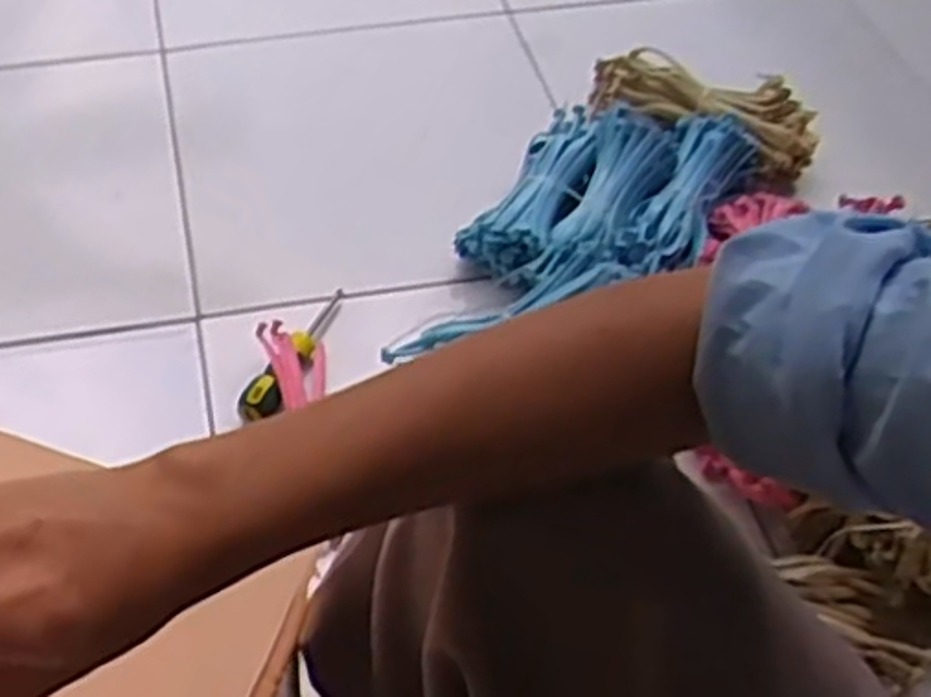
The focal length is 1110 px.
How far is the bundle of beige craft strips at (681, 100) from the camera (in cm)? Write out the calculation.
Edges: (597, 60), (813, 156)
Physical size ≈ 23.5 cm
Apparent size = sqrt((813 - 597)^2 + (156 - 60)^2) = 236 px
Distance = focal length * physical size / apparent size = 1110 * 23.5 / 236 = 110.5 cm
